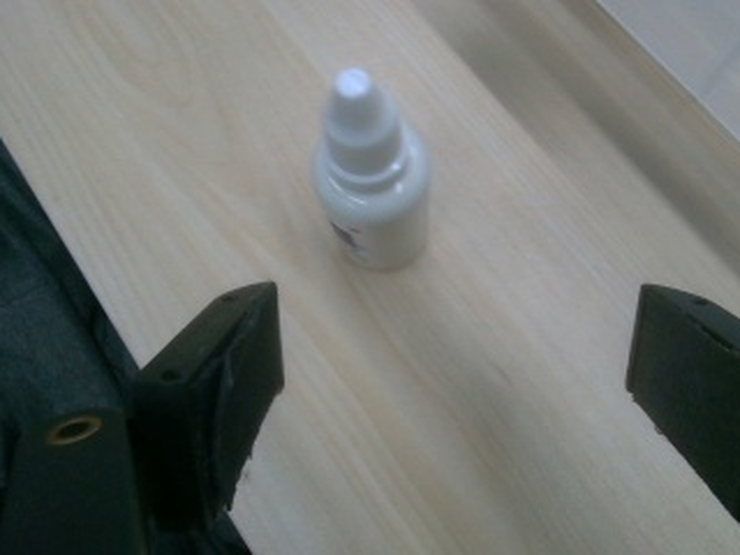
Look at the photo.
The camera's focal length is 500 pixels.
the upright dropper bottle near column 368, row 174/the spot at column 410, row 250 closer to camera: the upright dropper bottle near column 368, row 174
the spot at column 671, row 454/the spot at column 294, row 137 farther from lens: the spot at column 294, row 137
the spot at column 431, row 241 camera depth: 6.7 in
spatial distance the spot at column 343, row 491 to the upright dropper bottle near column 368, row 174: 3.8 in
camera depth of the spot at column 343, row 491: 6.1 in
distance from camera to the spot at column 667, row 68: 6.9 in
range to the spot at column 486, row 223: 6.7 in
